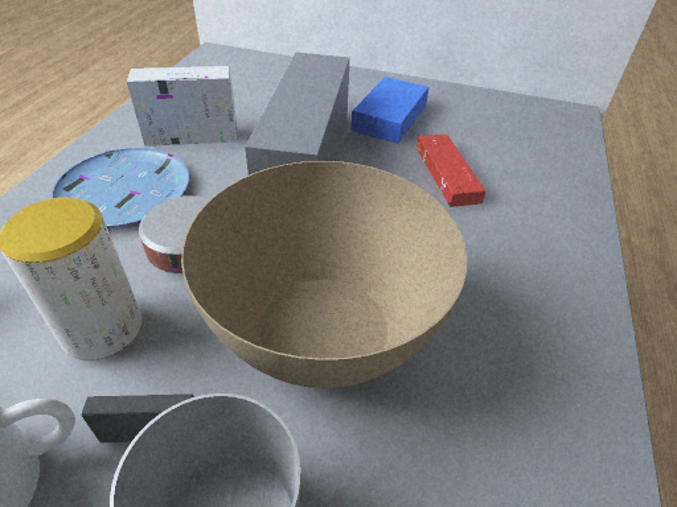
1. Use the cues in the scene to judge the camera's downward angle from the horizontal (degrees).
45°
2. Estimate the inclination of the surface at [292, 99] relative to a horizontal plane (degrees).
0°
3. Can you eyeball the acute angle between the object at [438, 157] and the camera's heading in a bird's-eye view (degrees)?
13°
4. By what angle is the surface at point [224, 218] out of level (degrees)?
77°
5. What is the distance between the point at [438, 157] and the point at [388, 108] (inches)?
4.4 inches
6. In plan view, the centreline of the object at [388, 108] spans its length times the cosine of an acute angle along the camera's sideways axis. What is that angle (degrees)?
65°
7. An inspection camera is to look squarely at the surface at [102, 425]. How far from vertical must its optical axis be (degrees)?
90°
